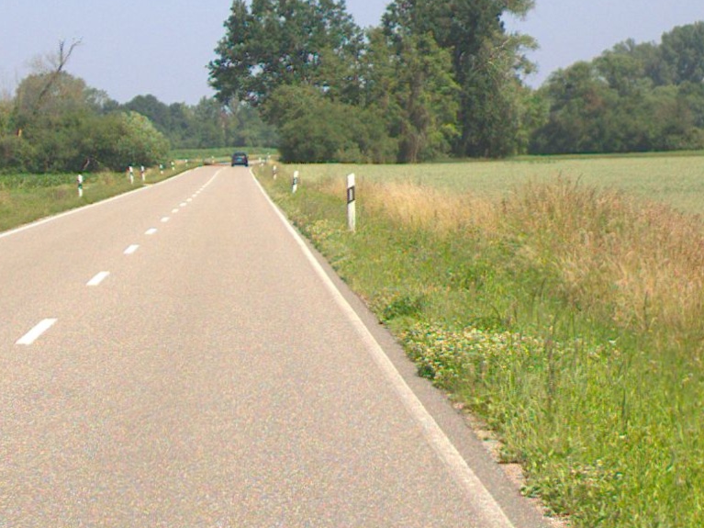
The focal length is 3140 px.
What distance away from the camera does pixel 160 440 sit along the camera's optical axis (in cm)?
1687

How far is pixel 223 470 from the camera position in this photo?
603 inches

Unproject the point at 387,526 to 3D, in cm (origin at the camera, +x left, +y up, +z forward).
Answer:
(-15, -107, 1298)

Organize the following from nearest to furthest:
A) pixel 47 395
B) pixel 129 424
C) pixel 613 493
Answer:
pixel 613 493 → pixel 129 424 → pixel 47 395

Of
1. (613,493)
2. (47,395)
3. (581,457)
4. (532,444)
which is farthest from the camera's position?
(47,395)

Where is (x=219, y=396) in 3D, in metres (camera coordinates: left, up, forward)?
(0.84, -0.83, 19.94)

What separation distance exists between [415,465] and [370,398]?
4246mm

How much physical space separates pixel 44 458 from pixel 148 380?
5452 mm

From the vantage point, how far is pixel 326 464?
15673 millimetres

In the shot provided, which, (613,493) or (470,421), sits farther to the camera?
(470,421)

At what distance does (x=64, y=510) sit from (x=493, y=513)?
1865 mm

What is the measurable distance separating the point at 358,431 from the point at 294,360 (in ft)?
19.7

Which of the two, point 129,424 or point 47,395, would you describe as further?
point 47,395

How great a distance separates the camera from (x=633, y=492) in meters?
13.5

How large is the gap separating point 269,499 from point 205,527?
1129 millimetres

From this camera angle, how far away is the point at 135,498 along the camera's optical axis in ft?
46.6

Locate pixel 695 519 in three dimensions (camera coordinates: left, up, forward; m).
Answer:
(-1.37, -1.01, 12.64)

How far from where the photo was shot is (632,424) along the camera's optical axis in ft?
45.8

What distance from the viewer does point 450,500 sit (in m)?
14.1

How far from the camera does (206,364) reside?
23023 mm

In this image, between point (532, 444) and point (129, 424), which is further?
point (129, 424)

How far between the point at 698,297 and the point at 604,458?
9362 millimetres

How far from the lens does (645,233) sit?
1202 inches
